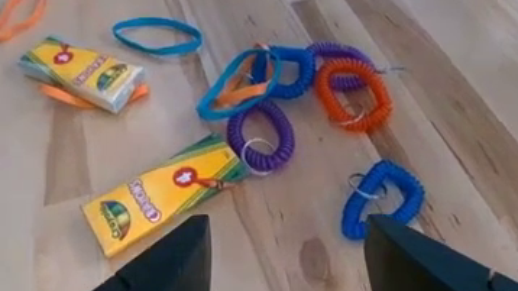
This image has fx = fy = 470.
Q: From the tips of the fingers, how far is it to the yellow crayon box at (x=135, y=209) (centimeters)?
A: Estimated at 18.6 cm.
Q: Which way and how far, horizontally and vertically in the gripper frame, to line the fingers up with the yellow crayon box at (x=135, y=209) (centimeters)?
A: It's 8.1 cm to the left and 7.4 cm down.
